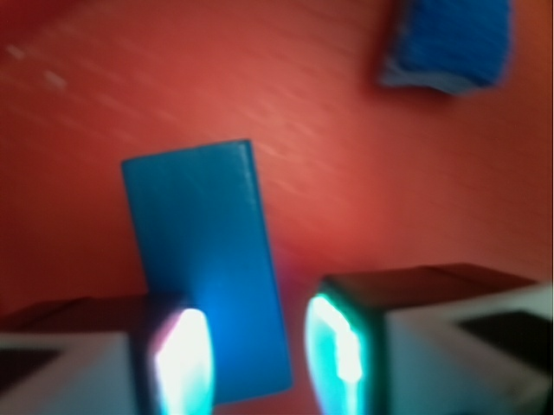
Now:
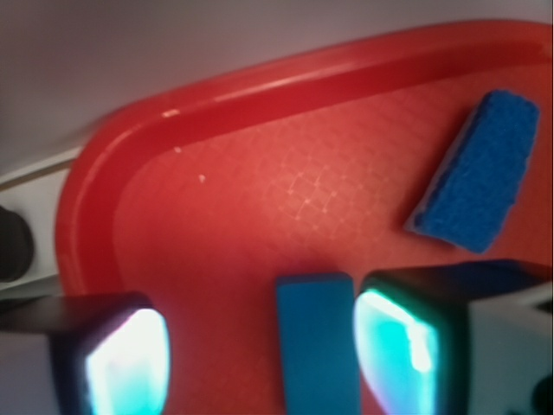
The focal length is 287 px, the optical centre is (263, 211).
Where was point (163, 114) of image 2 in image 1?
out of view
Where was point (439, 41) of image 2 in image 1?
out of view
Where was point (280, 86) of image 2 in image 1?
out of view
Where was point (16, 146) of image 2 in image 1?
out of view
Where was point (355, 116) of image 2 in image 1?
out of view
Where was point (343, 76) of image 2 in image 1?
out of view
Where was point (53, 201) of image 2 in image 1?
out of view
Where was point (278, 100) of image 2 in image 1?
out of view
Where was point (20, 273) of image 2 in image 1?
out of view
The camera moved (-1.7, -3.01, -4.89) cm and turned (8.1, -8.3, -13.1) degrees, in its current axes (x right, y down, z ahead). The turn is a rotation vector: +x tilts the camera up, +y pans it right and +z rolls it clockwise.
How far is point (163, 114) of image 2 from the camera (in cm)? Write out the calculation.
In image 1: out of view, so can't triangulate
Estimated depth ≈ 10.6 cm
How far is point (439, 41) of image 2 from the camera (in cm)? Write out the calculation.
In image 1: out of view, so can't triangulate
Estimated depth ≈ 10.8 cm
